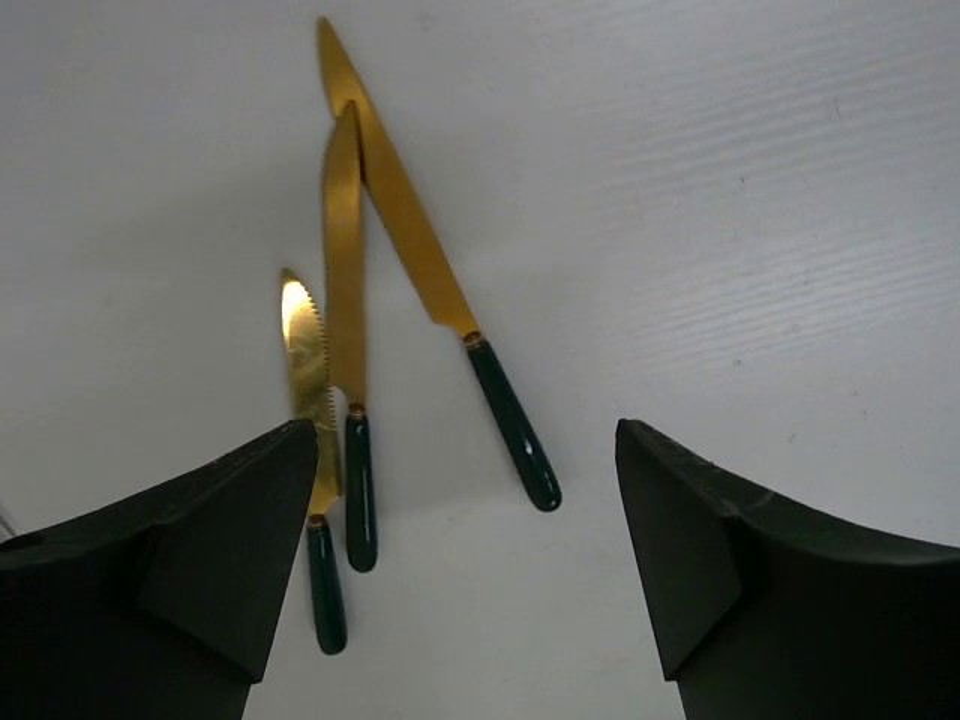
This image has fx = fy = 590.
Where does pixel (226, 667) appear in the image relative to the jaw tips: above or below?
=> Below
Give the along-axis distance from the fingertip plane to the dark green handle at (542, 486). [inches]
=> 1.3 inches
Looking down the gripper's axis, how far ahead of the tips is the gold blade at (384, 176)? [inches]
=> 3.7 inches
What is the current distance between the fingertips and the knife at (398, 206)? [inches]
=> 3.6 inches
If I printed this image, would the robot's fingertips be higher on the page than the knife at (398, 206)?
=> No
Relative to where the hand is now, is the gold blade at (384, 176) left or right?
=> Left
